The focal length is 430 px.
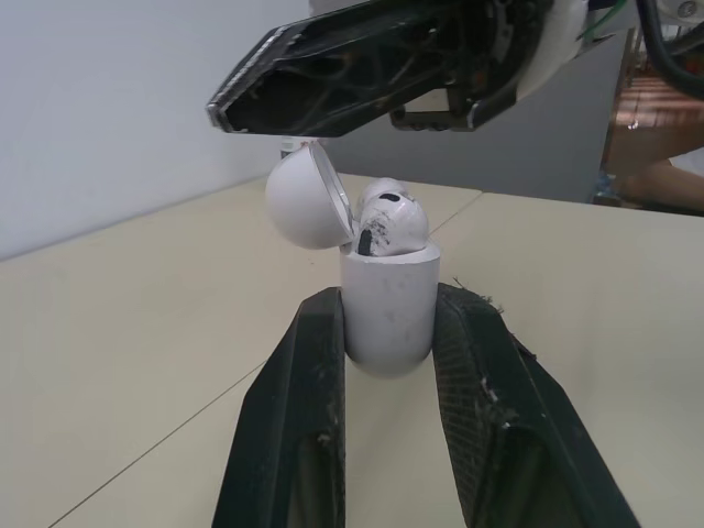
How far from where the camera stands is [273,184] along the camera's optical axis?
0.086 meters

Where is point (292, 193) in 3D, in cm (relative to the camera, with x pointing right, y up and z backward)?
(-1.2, 1.4, -8.4)

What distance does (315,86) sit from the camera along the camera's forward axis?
0.097 meters

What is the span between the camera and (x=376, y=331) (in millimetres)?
84

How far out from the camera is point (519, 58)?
0.454ft

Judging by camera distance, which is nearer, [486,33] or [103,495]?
[486,33]

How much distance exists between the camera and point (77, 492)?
0.221 meters

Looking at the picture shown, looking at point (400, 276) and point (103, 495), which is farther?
point (103, 495)

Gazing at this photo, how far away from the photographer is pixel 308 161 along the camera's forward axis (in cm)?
8.3

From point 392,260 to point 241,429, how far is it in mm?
39

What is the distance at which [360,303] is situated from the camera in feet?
0.277

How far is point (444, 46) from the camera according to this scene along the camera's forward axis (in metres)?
0.126

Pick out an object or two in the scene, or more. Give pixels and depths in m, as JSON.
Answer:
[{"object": "earbud", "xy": [392, 220], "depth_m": 0.083}]

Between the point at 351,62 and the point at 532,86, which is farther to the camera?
the point at 532,86

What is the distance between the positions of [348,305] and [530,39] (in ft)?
0.353

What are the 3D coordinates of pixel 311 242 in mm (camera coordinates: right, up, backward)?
(-9, 4, -89)

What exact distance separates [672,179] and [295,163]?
1045mm

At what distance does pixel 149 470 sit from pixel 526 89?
25.7 cm
